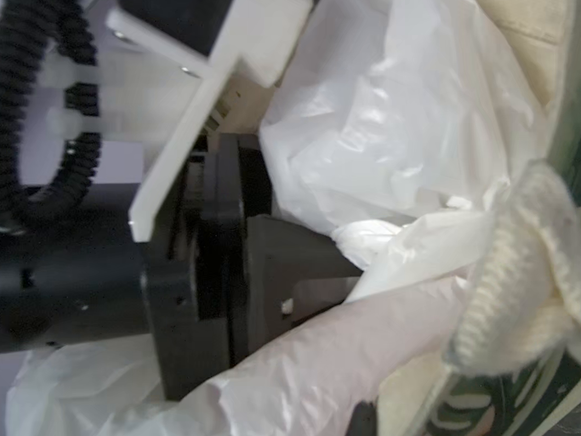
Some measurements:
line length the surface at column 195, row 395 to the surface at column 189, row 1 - 10 cm
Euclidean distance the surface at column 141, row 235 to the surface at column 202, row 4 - 6 cm
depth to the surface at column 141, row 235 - 12 cm
